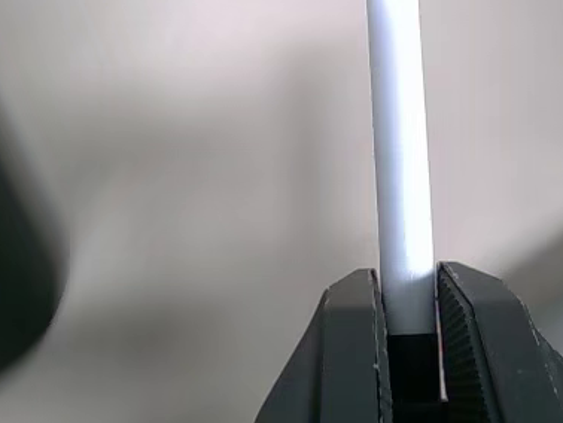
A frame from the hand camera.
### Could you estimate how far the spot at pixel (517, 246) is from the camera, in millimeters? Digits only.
156

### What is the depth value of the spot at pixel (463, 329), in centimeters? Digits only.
7.3

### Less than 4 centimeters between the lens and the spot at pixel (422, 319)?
No.

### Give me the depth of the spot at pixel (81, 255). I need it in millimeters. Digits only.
160

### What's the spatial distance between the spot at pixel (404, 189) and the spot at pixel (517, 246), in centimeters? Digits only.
7.5

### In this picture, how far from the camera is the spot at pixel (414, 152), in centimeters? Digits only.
9.9

